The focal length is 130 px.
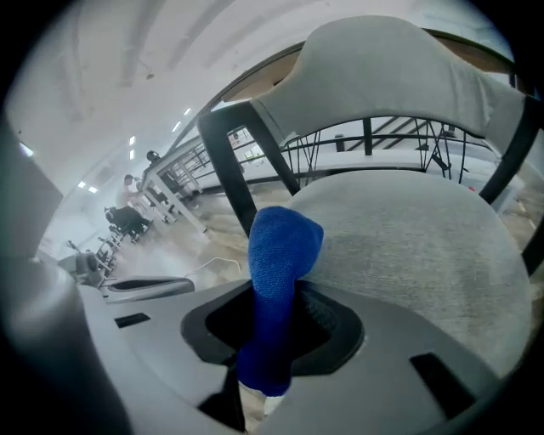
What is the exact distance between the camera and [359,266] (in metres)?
0.110

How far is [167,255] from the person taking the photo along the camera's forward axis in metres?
1.182

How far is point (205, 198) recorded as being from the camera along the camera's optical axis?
1.873 m

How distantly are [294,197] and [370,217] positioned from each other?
0.142 m

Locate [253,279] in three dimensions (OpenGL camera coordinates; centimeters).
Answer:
(-1.3, -4.4, -8.5)

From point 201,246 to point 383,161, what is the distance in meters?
1.589

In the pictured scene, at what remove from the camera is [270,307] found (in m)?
0.076

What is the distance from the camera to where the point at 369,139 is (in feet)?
2.382

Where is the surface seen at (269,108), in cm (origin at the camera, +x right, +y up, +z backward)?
(-0.4, 20.0, -19.5)

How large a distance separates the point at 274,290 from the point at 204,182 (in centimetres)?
246.6

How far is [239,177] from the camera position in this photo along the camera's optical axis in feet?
0.594

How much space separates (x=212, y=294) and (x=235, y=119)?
21.5cm

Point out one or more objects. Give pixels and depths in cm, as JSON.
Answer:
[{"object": "cloth", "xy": [280, 254], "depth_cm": 9.1}]

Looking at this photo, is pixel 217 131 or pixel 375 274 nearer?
pixel 375 274

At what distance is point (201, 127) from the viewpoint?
0.130m

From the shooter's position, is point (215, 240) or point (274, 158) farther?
point (215, 240)

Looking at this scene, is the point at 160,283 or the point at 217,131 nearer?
the point at 160,283

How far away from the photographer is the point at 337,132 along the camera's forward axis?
1.883 meters
